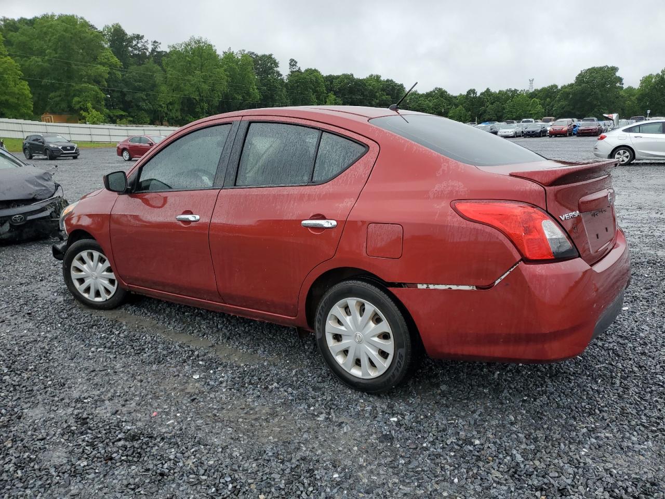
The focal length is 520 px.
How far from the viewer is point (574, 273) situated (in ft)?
8.41

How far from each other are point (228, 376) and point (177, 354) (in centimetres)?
57

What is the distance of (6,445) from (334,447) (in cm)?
173

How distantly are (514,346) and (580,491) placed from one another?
693 millimetres

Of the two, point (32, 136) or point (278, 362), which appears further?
point (32, 136)

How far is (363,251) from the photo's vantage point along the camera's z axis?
292 centimetres

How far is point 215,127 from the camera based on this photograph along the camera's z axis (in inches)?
153

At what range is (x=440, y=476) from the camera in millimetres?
2453

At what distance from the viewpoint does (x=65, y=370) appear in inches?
142

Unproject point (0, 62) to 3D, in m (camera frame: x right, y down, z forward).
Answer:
(-41.60, -23.49, 65.75)

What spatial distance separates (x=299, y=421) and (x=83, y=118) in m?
85.1

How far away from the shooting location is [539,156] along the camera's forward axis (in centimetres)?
359

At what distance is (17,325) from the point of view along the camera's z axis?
4.50 m

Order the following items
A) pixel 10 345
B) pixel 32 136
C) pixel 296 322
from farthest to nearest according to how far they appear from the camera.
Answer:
1. pixel 32 136
2. pixel 10 345
3. pixel 296 322

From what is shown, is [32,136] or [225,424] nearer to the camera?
[225,424]

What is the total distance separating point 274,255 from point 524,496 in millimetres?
1916

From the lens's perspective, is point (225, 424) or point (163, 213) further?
point (163, 213)

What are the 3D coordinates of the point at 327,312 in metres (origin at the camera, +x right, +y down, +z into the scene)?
(-0.03, 0.38, 3.20)

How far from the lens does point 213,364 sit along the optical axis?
144 inches

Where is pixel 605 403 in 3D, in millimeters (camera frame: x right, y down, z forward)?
(1561, 878, 2998)

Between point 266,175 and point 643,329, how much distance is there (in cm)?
306

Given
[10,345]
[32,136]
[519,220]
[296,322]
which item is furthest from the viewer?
[32,136]

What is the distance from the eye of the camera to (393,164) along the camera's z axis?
9.74ft
